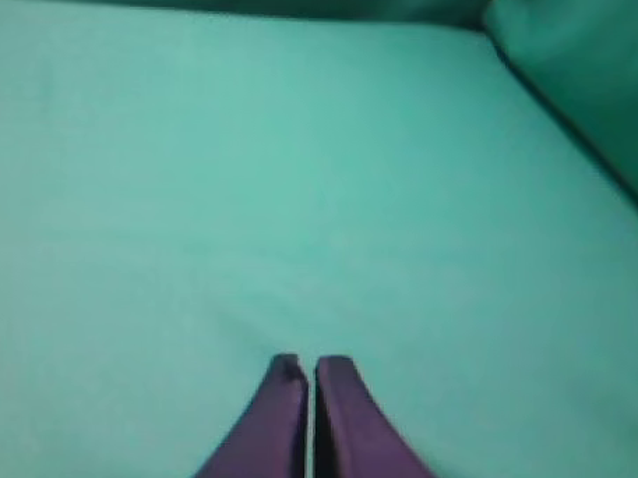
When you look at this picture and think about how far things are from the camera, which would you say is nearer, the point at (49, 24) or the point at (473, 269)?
That's the point at (473, 269).
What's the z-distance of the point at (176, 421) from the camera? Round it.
About 28 centimetres from the camera.
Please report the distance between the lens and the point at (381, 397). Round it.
Its depth is about 29 centimetres.
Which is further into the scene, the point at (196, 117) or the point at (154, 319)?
That would be the point at (196, 117).
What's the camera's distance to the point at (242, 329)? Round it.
It's roughly 31 centimetres from the lens.
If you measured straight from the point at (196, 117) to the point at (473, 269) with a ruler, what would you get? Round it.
The distance is about 21 centimetres.
